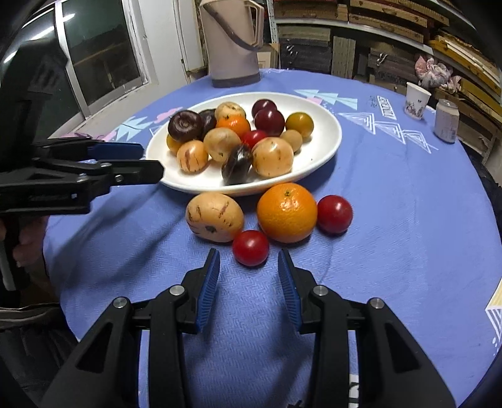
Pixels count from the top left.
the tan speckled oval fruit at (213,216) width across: 45mm
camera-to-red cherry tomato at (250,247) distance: 133mm
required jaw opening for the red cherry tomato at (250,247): 27mm
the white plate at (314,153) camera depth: 209mm
